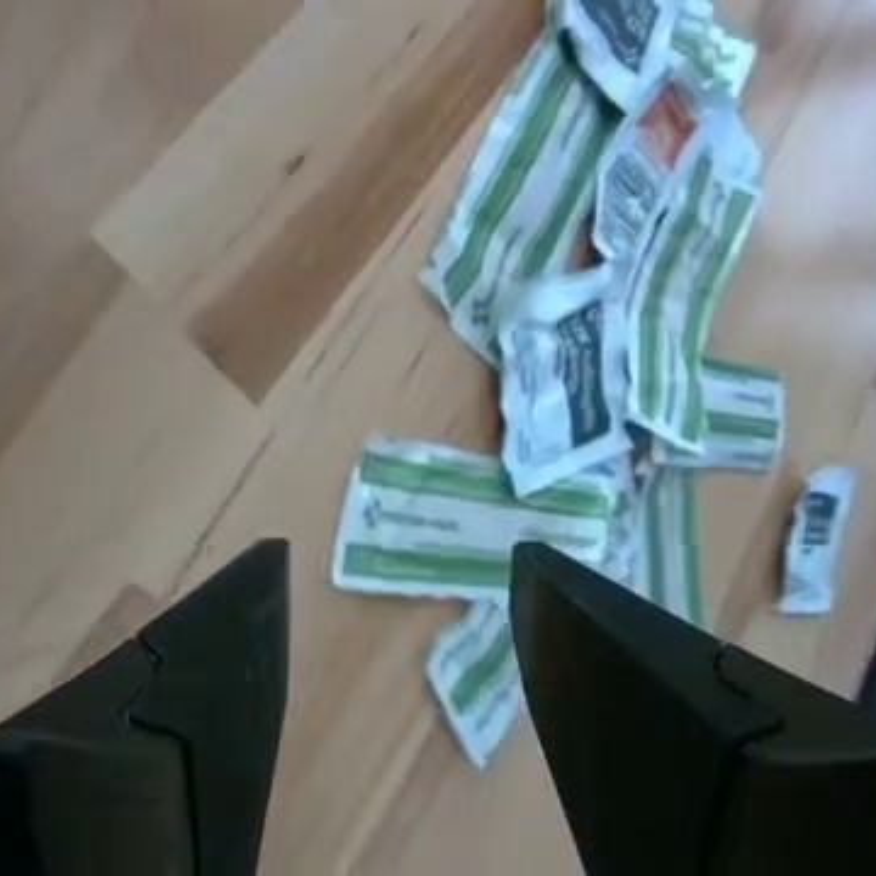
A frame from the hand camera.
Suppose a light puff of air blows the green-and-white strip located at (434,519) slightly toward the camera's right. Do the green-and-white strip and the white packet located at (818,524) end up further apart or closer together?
Closer together.
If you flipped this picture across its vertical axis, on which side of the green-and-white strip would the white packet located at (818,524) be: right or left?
Left.
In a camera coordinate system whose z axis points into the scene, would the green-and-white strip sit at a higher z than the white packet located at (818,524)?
No.
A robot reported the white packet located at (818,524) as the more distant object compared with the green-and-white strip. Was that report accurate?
Yes.
